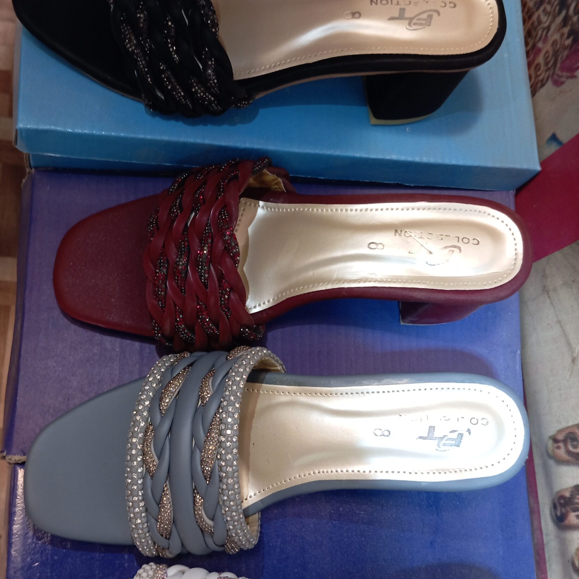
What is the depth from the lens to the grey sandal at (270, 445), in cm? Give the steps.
Opposite edges: (26, 474), (527, 420)
Physical size across the view: about 25.5 cm
Size in the image = sqrt((527 - 26)^2 + (474 - 420)^2) = 504 px
Focal length: about 730 px
Depth = focal length * physical size / size in the image = 730 * 25.5 / 504 = 36.9 cm
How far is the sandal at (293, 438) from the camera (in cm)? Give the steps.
Opposite edges: (23, 473), (527, 419)
Physical size across the view: about 25.6 cm
Size in the image = sqrt((527 - 23)^2 + (473 - 419)^2) = 507 px
Depth = focal length * physical size / size in the image = 730 * 25.6 / 507 = 36.9 cm
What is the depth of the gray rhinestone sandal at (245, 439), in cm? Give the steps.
Opposite edges: (25, 474), (528, 423)
Physical size across the view: about 25.6 cm
Size in the image = sqrt((528 - 25)^2 + (474 - 423)^2) = 506 px
Depth = focal length * physical size / size in the image = 730 * 25.6 / 506 = 36.9 cm
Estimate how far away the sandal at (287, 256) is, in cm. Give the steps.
Opposite edges: (52, 280), (522, 223)
Physical size across the view: about 25.3 cm
Size in the image = sqrt((522 - 52)^2 + (280 - 223)^2) = 473 px
Depth = focal length * physical size / size in the image = 730 * 25.3 / 473 = 39.0 cm
